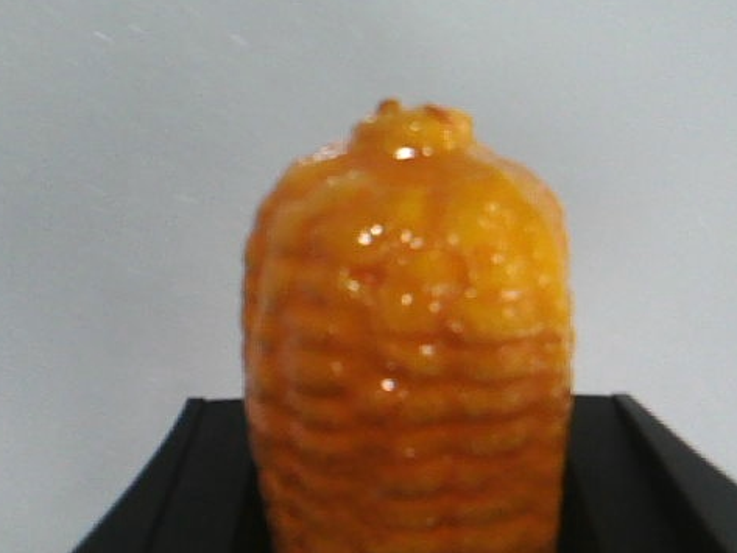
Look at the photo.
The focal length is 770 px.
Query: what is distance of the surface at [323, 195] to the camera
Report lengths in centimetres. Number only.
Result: 8.9
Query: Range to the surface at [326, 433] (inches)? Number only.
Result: 3.5
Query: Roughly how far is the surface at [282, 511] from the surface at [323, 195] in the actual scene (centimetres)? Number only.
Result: 3.9
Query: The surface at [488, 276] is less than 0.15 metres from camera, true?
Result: Yes.
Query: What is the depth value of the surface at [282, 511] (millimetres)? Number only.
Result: 96
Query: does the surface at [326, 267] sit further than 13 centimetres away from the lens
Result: No.
